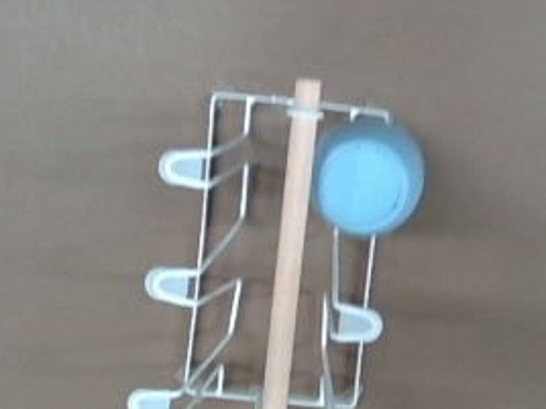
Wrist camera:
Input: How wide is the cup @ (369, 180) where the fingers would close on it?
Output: 0.062m
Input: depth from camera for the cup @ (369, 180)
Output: 0.437m
